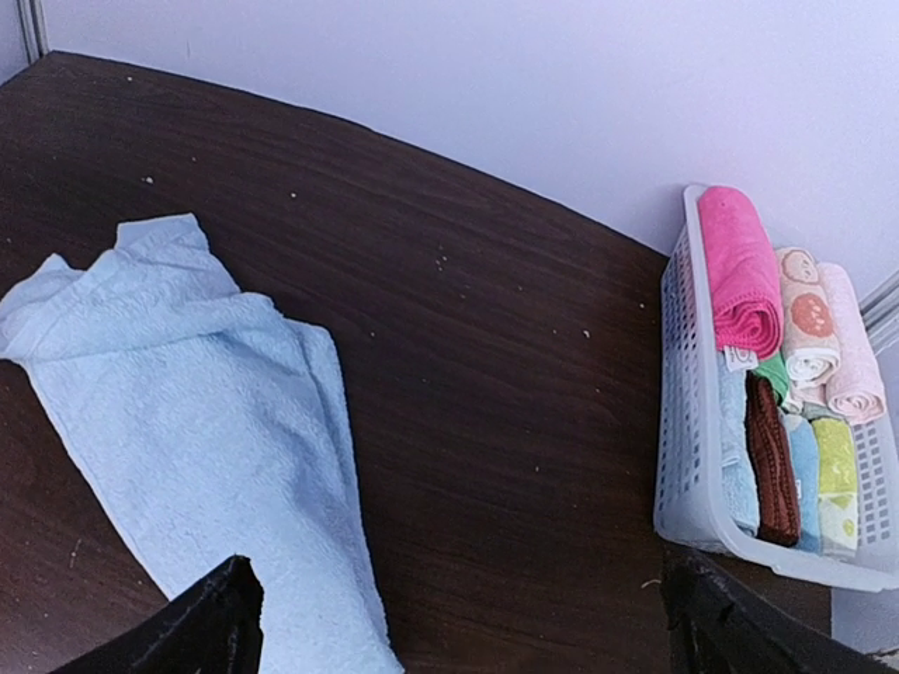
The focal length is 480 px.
Operator: Identify whether the pink cloth at column 857, row 396 is left or right of the gripper in the image.
Robot: Right
Operator: what depth is the pink cloth at column 857, row 396 at
Give it in inches.
Robot: Approx. 12.6 inches
Operator: left or right of the jaws: the light blue towel at column 740, row 492
Robot: Right
Operator: Along the approach axis only, how far from the fingertips to the light blue towel at column 740, row 492? Give it in inches.
Robot: Approx. 5.1 inches
